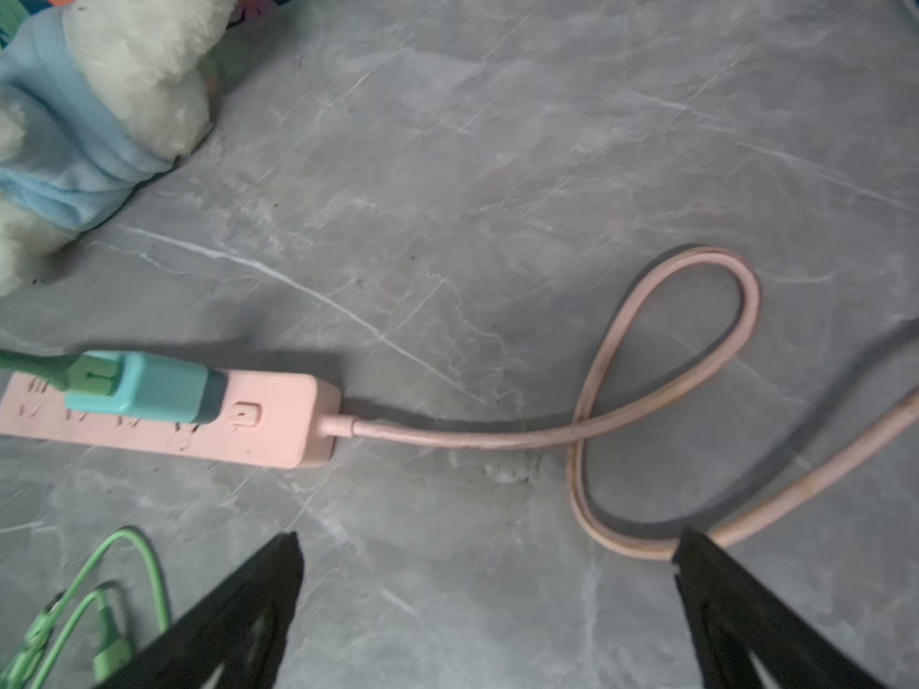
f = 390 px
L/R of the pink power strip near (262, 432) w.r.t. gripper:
left
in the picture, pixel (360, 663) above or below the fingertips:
below
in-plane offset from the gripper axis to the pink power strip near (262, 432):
left: 10.9 centimetres, down: 3.8 centimetres
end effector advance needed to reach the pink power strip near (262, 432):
8.9 centimetres
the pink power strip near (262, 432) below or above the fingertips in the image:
above
